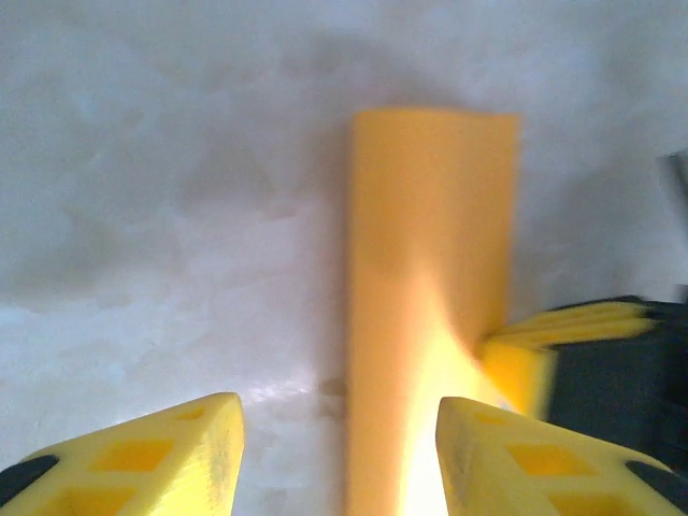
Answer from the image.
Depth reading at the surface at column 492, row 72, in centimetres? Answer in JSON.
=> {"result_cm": 16.0}
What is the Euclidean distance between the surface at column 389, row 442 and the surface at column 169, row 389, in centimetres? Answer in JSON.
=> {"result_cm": 9.5}
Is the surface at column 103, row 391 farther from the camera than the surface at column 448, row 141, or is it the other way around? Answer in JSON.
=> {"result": "surface at column 448, row 141"}
